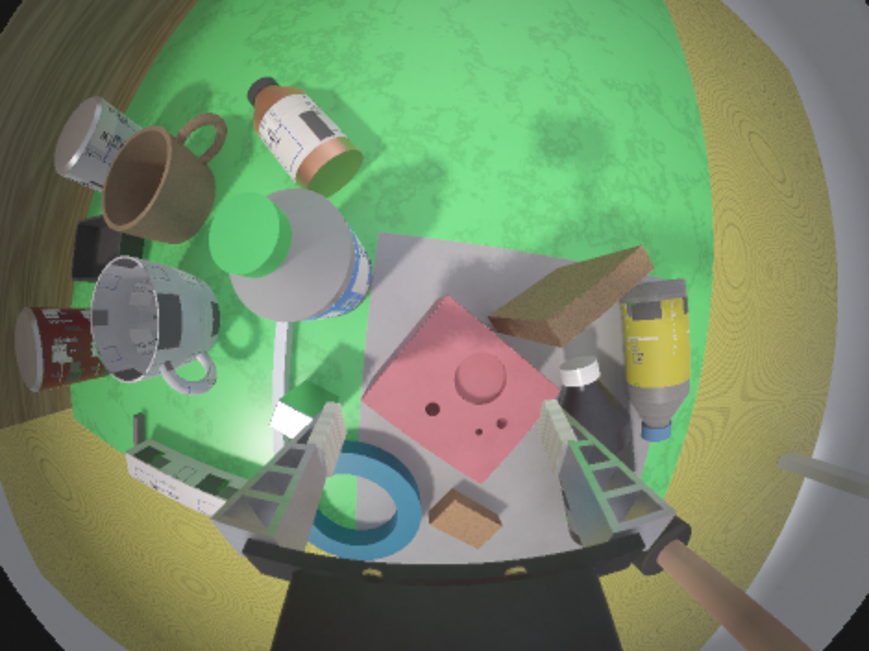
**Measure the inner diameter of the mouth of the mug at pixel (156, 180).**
0.079 m

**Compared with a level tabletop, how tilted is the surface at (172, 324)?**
89°

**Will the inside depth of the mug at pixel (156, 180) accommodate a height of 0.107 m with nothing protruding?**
no

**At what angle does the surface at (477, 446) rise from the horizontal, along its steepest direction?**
0°

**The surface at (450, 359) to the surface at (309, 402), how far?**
0.100 m

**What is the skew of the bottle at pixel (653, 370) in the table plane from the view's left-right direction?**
83°

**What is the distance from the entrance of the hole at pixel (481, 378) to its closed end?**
0.006 m

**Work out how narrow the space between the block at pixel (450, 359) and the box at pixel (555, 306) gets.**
0.009 m

